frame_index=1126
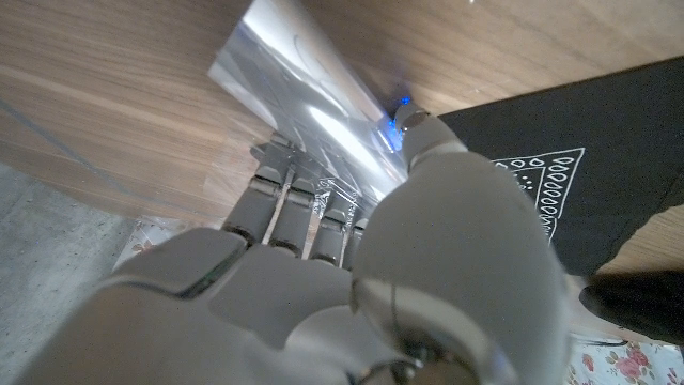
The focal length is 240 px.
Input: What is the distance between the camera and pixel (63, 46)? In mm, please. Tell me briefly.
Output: Looking through the camera, pixel (63, 46) is about 103 millimeters away.
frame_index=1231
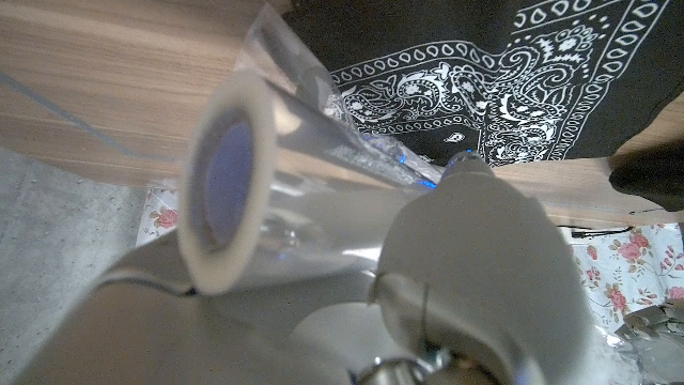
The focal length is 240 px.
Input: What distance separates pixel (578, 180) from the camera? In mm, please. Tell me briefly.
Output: The depth of pixel (578, 180) is 381 millimeters.
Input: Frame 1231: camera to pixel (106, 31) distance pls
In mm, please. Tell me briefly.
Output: The scene depth at pixel (106, 31) is 167 millimeters.
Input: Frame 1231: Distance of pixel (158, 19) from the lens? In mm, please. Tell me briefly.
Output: The scene depth at pixel (158, 19) is 155 millimeters.
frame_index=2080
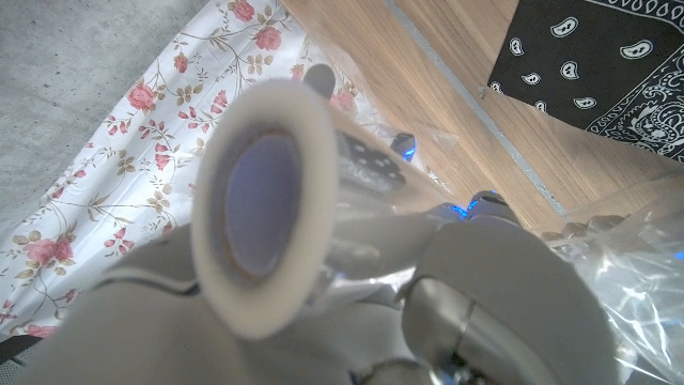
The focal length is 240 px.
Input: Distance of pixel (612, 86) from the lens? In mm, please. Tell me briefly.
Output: From the lens, pixel (612, 86) is about 272 millimeters away.
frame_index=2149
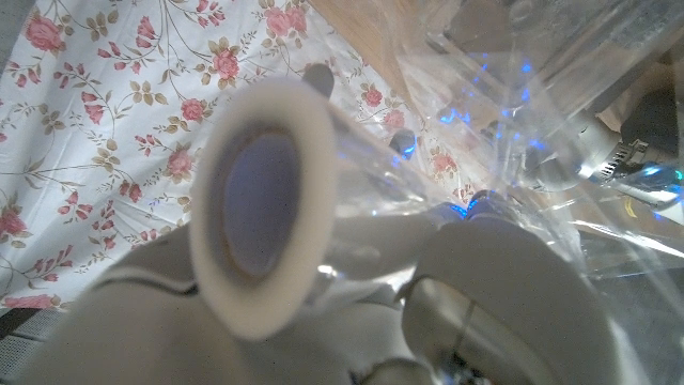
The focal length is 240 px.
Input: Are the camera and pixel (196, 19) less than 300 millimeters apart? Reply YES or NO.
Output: NO
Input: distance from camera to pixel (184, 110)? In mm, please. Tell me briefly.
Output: From the lens, pixel (184, 110) is about 568 millimeters away.
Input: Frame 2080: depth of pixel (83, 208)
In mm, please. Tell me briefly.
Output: The depth of pixel (83, 208) is 547 millimeters.
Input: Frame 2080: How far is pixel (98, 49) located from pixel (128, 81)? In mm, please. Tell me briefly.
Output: distance from pixel (98, 49) to pixel (128, 81) is roughly 122 millimeters
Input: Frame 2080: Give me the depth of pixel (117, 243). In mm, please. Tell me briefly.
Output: The scene depth at pixel (117, 243) is 577 millimeters.
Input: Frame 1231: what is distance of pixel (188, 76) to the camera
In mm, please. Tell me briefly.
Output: Along the camera's viewing axis, pixel (188, 76) is 206 millimeters out.
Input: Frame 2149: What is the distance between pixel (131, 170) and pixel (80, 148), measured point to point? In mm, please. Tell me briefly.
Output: The distance from pixel (131, 170) to pixel (80, 148) is 91 millimeters.
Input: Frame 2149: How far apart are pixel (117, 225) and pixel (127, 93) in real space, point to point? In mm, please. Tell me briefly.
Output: Pixel (117, 225) and pixel (127, 93) sit about 275 millimeters from each other.
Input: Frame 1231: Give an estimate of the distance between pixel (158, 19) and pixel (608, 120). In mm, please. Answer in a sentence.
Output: A straight line from pixel (158, 19) to pixel (608, 120) would be 379 millimeters long.
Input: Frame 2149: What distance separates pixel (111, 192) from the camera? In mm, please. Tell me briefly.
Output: The z-distance from the camera to pixel (111, 192) is 557 millimeters.
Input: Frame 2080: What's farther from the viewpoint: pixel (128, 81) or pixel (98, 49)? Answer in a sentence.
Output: When pixel (128, 81) and pixel (98, 49) are compared by camera distance, the farther is pixel (128, 81).
